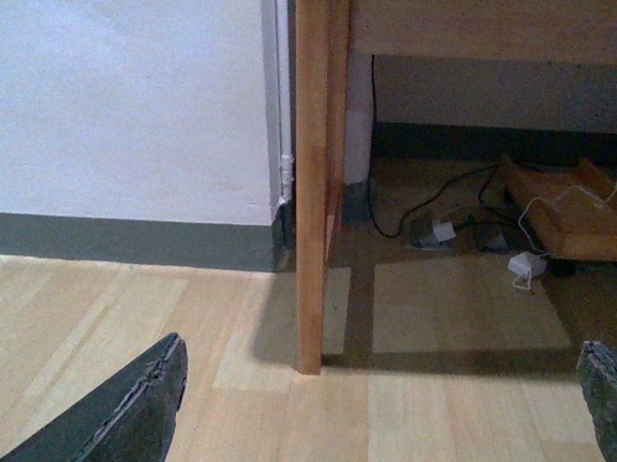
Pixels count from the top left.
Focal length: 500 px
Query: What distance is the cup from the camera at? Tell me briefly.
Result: I don't see any cup in this image.
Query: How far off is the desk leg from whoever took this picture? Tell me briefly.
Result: Its depth is about 657mm.
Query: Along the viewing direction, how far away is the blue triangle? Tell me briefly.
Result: No blue triangle in view, so I can't say.
